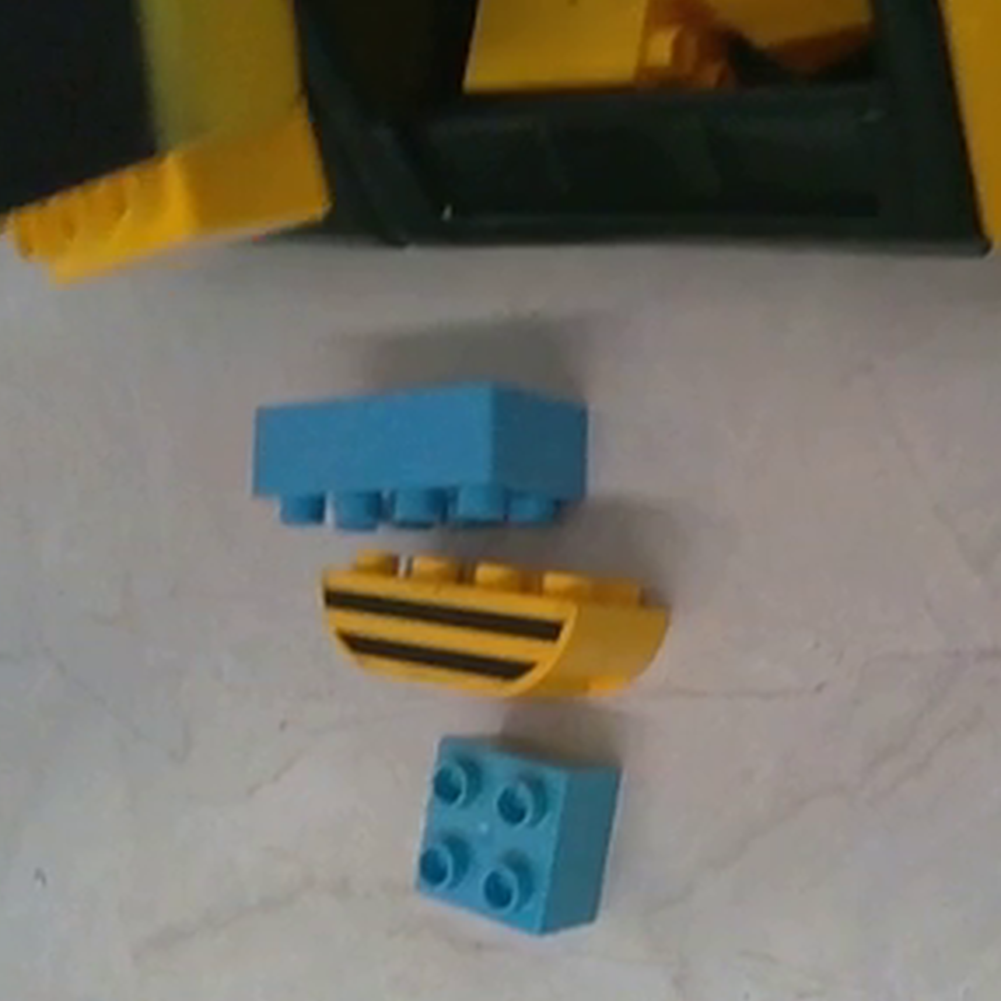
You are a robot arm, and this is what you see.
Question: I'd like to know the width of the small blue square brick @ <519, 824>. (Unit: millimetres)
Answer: 35mm

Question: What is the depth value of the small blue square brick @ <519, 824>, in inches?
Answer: 10.1in

